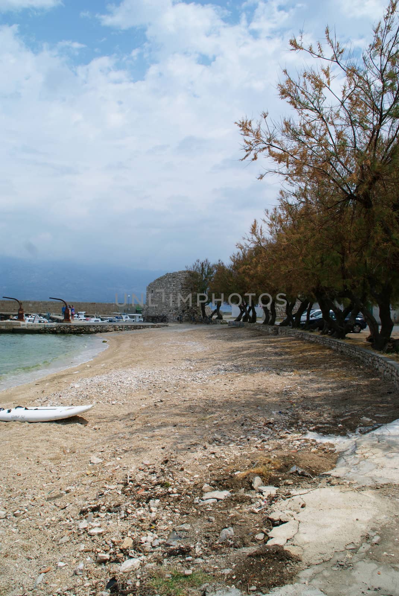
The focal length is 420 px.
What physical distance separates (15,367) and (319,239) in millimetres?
14701

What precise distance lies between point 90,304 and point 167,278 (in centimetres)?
2321

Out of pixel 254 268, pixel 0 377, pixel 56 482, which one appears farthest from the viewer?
pixel 254 268

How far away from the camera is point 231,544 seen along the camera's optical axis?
3.17 m

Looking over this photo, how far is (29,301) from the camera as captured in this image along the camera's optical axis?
6538 centimetres

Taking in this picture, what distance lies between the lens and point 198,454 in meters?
5.32

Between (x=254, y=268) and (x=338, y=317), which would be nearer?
(x=338, y=317)

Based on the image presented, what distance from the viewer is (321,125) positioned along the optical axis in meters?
8.56

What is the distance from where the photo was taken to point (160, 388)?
10.4 m

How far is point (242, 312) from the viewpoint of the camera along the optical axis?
129ft

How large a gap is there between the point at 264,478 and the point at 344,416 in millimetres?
2995

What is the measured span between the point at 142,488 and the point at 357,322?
23.5 meters

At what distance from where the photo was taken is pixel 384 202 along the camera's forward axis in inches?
336

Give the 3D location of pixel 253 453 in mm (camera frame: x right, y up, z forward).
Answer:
(673, -1951, 5207)

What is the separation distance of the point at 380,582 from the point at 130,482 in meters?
2.82

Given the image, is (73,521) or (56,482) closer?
(73,521)

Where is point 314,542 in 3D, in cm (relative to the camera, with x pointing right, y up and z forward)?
(82, -175, 297)

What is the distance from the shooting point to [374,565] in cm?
264

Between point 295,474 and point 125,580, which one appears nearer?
point 125,580

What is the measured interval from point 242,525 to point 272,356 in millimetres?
12125

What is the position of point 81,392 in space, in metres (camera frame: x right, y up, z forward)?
(-3.07, -2.44, 10.74)

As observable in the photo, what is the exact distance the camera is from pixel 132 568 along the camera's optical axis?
3.05m

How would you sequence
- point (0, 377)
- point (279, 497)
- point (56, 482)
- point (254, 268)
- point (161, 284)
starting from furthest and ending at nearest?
point (161, 284)
point (254, 268)
point (0, 377)
point (56, 482)
point (279, 497)
